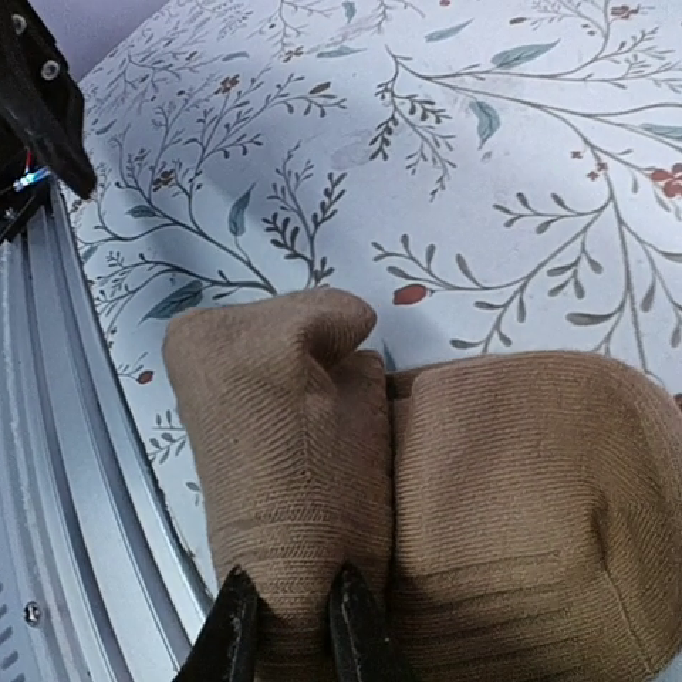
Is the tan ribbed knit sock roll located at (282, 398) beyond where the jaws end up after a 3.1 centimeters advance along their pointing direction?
No
